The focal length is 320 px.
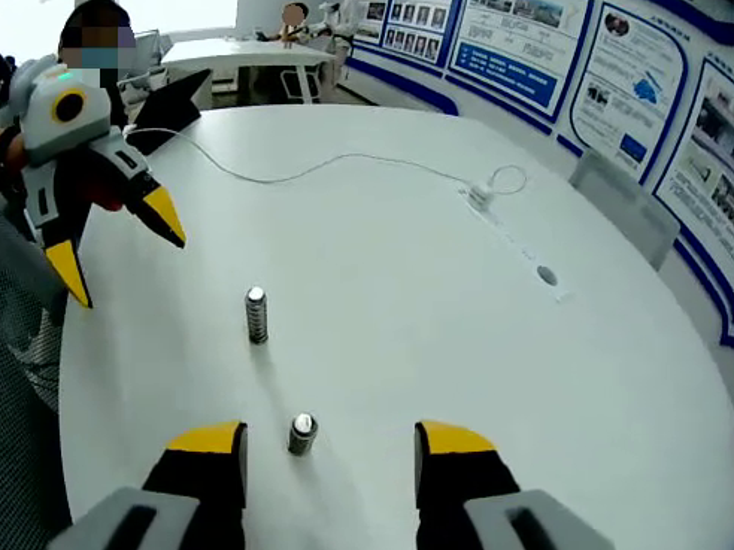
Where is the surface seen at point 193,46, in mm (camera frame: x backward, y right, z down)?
(-1942, -1481, -2074)

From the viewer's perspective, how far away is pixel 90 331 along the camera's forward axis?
0.201 m

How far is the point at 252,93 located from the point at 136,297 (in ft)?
8.649

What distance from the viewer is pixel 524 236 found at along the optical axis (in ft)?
1.588

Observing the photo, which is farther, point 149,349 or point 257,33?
point 257,33

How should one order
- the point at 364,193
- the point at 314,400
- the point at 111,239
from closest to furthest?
1. the point at 314,400
2. the point at 111,239
3. the point at 364,193

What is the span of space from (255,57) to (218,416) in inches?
84.76

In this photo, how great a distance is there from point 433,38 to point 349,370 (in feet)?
10.681

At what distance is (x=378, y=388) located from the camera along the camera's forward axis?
244 mm

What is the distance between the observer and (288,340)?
0.841 feet

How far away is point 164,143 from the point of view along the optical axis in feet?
1.535

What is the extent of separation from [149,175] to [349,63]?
453.3 cm

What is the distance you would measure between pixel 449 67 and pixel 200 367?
3046 millimetres

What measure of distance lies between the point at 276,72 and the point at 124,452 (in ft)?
8.409

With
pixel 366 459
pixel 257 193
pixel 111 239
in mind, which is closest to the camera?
pixel 366 459

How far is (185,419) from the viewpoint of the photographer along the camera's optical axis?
0.604ft

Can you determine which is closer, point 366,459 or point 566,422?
point 366,459

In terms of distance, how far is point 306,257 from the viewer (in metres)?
0.331

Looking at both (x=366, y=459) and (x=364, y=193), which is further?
(x=364, y=193)

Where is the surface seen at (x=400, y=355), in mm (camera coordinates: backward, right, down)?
(-271, 30, 71)

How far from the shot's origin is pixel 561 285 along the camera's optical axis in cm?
41.3

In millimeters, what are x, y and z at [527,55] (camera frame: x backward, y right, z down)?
(-1661, 1224, -1576)

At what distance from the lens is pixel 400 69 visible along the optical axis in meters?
2.922
